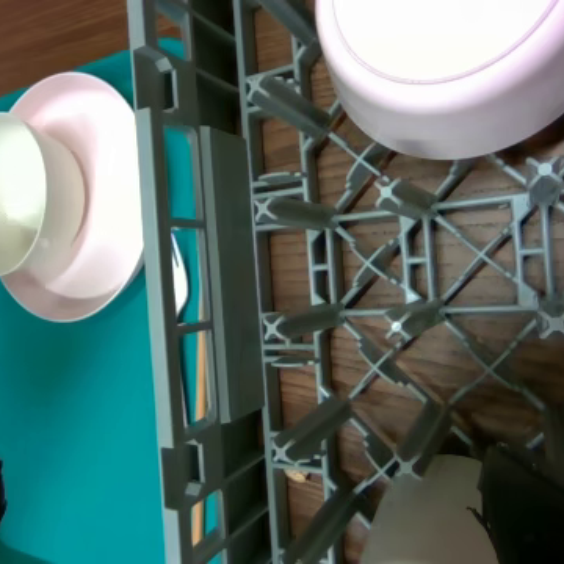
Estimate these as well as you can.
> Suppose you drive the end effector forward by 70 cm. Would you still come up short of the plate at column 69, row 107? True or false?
False
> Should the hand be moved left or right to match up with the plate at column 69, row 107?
Left
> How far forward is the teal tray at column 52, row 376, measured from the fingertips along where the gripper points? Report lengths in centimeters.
About 27.9 cm
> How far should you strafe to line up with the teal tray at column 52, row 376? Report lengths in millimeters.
160 mm to the left
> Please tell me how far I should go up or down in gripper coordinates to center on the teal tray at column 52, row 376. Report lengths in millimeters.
178 mm down
